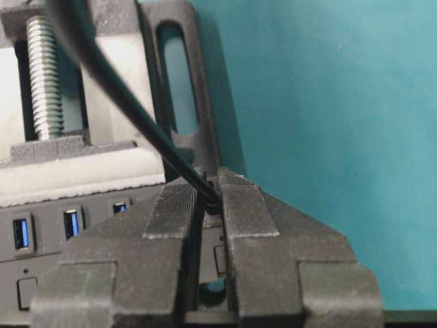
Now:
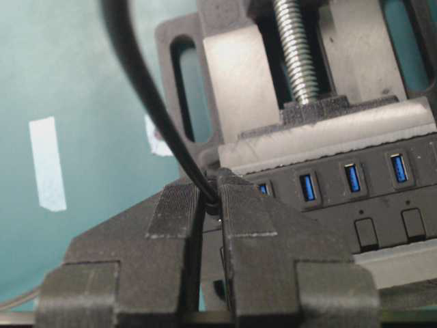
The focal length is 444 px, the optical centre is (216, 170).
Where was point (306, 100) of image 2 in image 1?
[47, 136]
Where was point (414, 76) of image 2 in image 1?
[185, 120]
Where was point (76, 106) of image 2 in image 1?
out of view
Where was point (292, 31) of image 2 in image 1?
[41, 60]
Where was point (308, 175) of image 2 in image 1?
[24, 220]
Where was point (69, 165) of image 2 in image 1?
out of view
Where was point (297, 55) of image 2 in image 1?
[43, 87]
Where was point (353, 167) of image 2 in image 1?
[74, 214]
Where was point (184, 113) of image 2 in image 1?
out of view
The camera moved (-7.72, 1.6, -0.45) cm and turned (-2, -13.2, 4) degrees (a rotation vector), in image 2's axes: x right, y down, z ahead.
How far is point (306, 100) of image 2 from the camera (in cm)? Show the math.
Same point in image 1: (47, 136)
Lens distortion: small
With the camera's turn undone = (47, 136) rotated by (2, 13.2, -4) degrees = (154, 131)
Disparity in x = 154 - 306 = -152 px
Pixels from centre = 154 - 216 = -62 px
Depth = (focal length × move right - pixels from centre × move ahead) / disparity = (444 × (-7.72) - (-62) × (-0.45)) / (-152) = (-3427.68 - 27.9) / (-152) = -3455.58 / (-152) = 22.7 cm
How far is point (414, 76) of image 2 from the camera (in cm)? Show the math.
Same point in image 1: (185, 120)
Lens distortion: small
With the camera's turn undone = (185, 120) rotated by (2, 13.2, -4) degrees = (284, 102)
Disparity in x = 284 - 414 = -130 px
Pixels from centre = 284 - 216 = 68 px
Depth = (focal length × move right - pixels from centre × move ahead) / disparity = (444 × (-7.72) - 68 × (-0.45)) / (-130) = (-3427.68 - (-30.6)) / (-130) = -3397.08 / (-130) = 26.1 cm
